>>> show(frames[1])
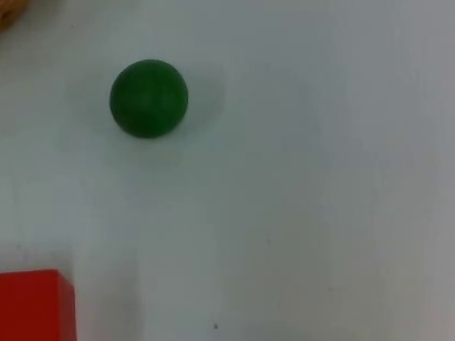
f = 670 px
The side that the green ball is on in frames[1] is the left.
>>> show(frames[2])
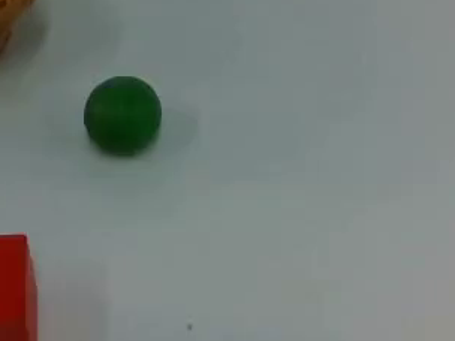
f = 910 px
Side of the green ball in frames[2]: left.
